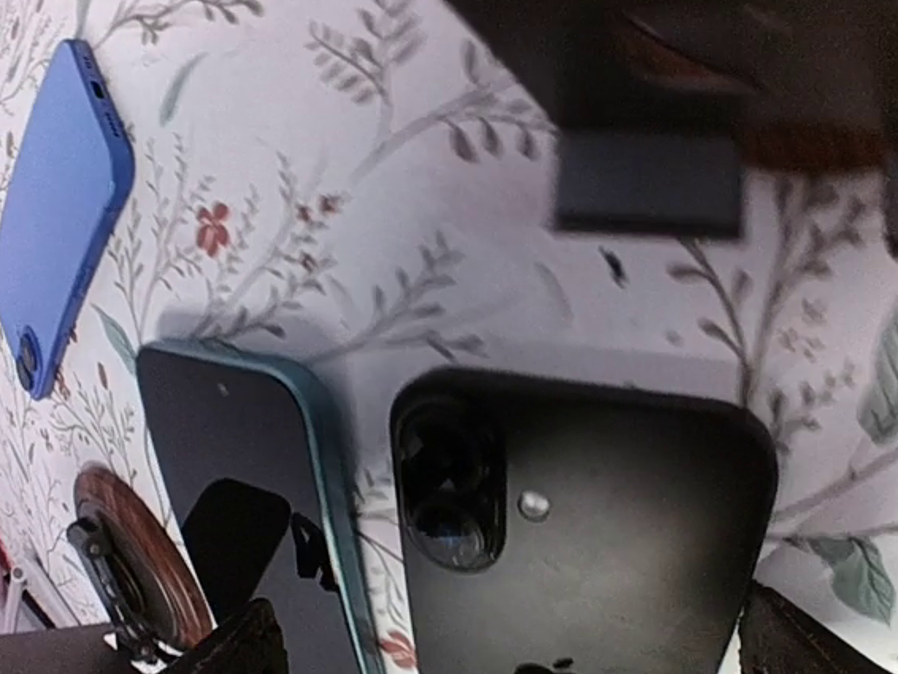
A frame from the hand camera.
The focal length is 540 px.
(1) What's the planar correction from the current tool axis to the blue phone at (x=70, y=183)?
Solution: left: 13.7 centimeters; up: 8.2 centimeters
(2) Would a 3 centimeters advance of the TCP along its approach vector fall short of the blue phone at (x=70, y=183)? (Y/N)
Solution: Y
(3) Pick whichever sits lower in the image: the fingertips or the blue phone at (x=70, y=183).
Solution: the fingertips
